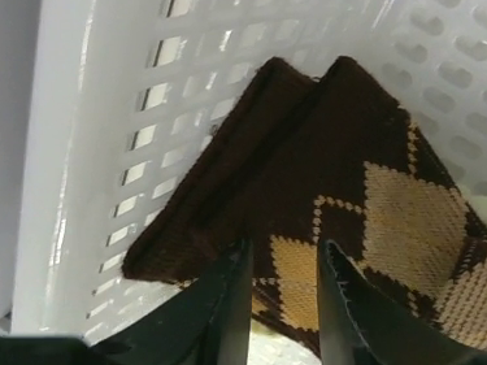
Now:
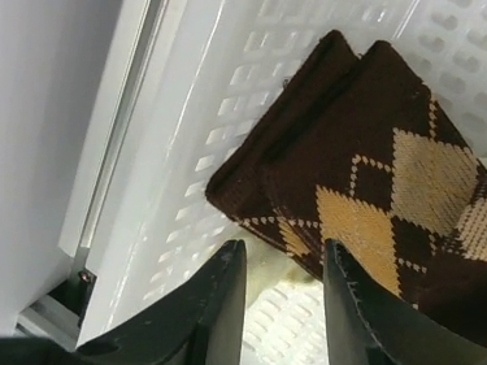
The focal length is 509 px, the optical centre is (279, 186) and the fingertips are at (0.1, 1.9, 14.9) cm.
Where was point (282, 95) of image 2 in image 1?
[211, 144]
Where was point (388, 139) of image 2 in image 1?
[359, 175]
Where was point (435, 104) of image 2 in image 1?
[415, 132]
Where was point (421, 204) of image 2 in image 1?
[399, 255]
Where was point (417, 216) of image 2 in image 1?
[394, 269]
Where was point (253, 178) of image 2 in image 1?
[182, 245]
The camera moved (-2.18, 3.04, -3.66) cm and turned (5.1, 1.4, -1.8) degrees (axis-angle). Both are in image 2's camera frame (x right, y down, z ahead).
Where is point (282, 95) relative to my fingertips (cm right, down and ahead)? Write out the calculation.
In image 1: (211, 144)
Lens distortion: small
Without the rotation = (211, 144) rotated by (-5.1, -1.4, 1.8) degrees = (199, 187)
Shift in y = 187 - 95 = 92 px
Pixels from centre = 187 - 186 = 1 px
Depth = (focal length · move down - pixels from centre · move ahead) / shift = (509 · 3.04 - 1 · (-3.66)) / 92 = (1547.36 - (-3.66)) / 92 = 1551.02 / 92 = 16.9 cm
Right of the camera = (x - centre x) · depth / focal length = (282 - 279) · 16.9 / 509 = 0.1 cm
Down from the camera = (y - centre y) · depth / focal length = (95 - 186) · 16.9 / 509 = -3.0 cm
Offset = (right, down, depth) - fingertips = (0.1, -3.0, 16.9) - (0.1, 1.9, 14.9) = (0.0, -4.9, 2.0) cm
Would closing now pinch that exact spot? no
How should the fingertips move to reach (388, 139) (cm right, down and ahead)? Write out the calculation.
In image 1: (359, 175)
Lens distortion: small
Without the rotation = (359, 175) rotated by (-5.1, -1.4, 1.8) degrees = (346, 223)
Shift in y = 223 - 139 = 84 px
Pixels from centre = 223 - 186 = 37 px
Depth = (focal length · move down - pixels from centre · move ahead) / shift = (509 · 3.04 - 37 · (-3.66)) / 84 = (1547.36 - (-135.42)) / 84 = 1682.78 / 84 = 20.0 cm
Right of the camera = (x - centre x) · depth / focal length = (388 - 279) · 20.0 / 509 = 4.3 cm
Down from the camera = (y - centre y) · depth / focal length = (139 - 186) · 20.0 / 509 = -1.8 cm
Offset = (right, down, depth) - fingertips = (4.3, -1.8, 20.0) - (0.1, 1.9, 14.9) = (4.2, -3.7, 5.1) cm
Would closing now pinch that exact spot? no
